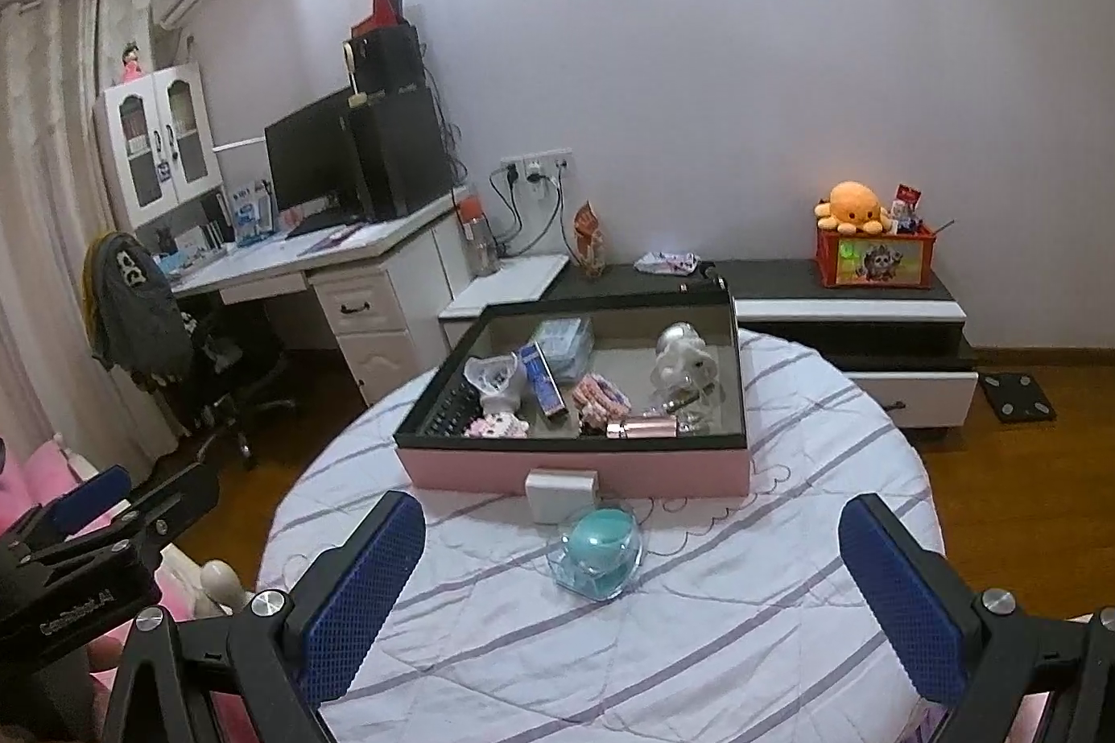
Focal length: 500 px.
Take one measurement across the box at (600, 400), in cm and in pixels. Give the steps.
Physical span ~ 30.6 cm
Endpoints: (404, 419), (742, 387)
Span in the image = sqrt((742 - 404)**2 + (419 - 387)**2) = 340 px
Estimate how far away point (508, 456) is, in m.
0.36
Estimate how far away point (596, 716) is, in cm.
22.0
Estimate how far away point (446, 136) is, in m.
1.46
